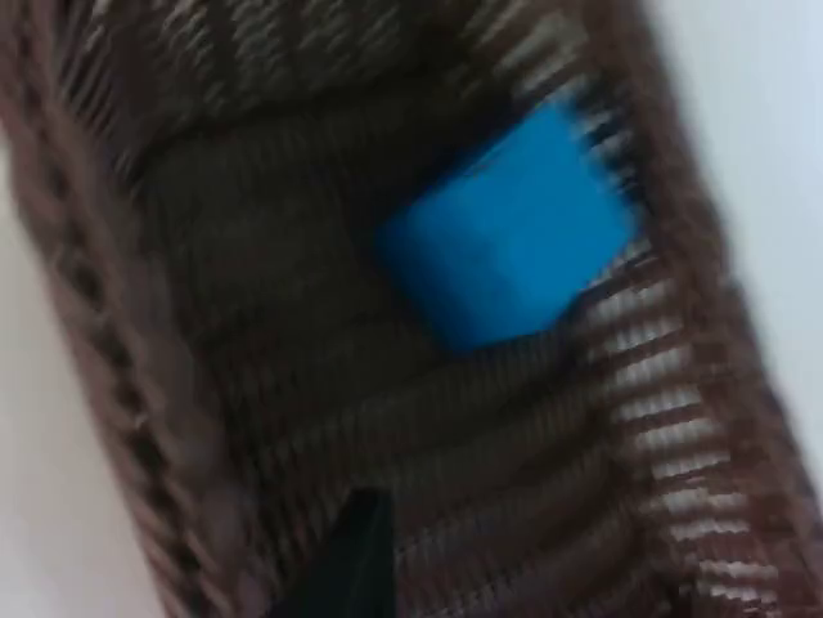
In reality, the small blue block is 5.0 centimetres wide.
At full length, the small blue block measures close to 7.3 centimetres.
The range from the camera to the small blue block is 22.3 centimetres.
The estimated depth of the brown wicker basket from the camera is 29.1 centimetres.
